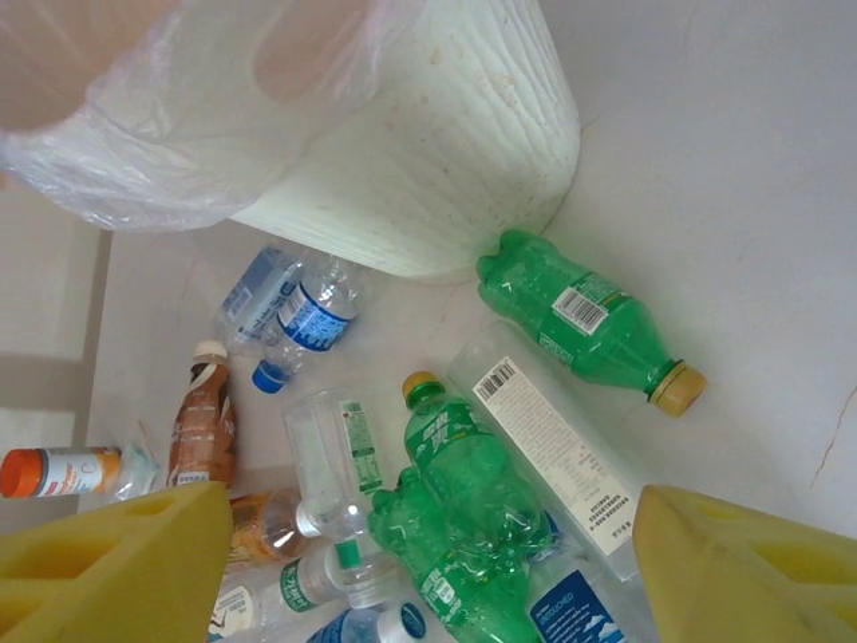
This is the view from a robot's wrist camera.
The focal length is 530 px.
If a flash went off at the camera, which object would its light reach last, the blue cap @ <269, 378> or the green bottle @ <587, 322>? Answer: The blue cap
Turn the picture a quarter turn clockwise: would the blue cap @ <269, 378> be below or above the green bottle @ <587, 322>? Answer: Above
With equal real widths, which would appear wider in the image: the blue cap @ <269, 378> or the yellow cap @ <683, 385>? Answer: The yellow cap
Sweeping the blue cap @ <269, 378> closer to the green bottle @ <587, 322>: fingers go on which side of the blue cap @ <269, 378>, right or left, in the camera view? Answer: Left
